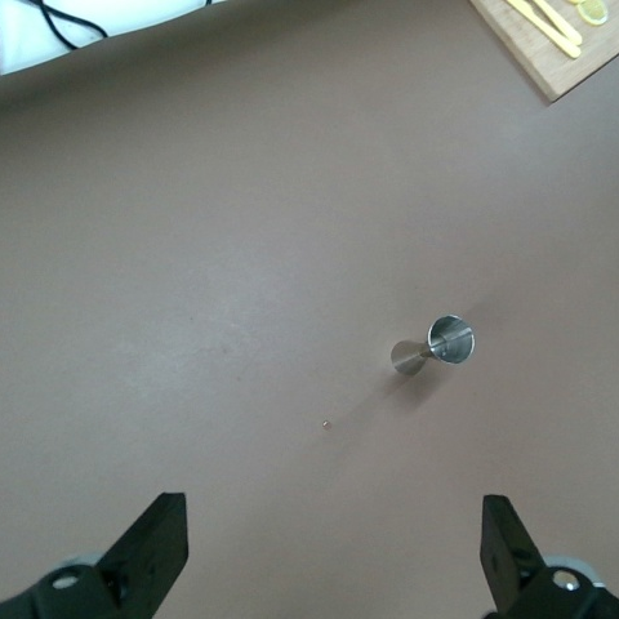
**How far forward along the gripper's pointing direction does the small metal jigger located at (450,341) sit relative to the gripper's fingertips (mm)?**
329 mm or so.

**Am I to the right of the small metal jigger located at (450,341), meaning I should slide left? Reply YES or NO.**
NO

